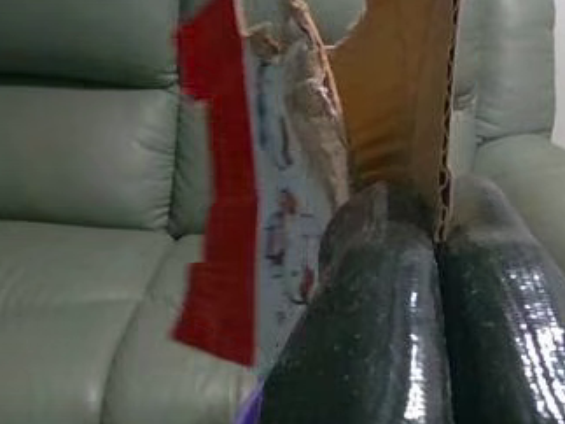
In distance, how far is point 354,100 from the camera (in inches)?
4.63

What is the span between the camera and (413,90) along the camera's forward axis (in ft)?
0.33

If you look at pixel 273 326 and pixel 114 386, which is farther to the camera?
pixel 114 386

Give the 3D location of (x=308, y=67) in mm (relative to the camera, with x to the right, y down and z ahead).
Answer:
(5, -27, 130)

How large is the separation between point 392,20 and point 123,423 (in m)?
0.75

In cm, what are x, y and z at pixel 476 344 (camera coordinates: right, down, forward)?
(1.8, 1.2, 6.3)

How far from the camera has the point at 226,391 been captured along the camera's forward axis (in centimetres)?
78.8

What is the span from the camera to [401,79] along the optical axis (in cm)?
10.2

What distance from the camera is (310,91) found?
13.0cm

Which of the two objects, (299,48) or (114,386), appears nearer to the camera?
(299,48)

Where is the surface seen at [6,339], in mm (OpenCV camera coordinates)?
(-312, 144, 856)

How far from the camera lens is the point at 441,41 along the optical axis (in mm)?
93

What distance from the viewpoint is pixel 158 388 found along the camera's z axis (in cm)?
79.5

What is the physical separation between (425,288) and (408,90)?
4.2 cm

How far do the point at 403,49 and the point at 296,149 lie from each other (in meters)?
0.05

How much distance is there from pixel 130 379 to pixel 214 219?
65.0 cm

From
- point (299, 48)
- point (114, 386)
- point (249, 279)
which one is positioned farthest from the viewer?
point (114, 386)

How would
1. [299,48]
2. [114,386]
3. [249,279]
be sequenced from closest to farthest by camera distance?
[299,48] → [249,279] → [114,386]

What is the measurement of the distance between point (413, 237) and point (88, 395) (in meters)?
0.78

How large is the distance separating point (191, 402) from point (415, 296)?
75.1cm

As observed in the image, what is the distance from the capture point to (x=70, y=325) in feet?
2.89

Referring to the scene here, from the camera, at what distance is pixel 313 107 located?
13.0cm
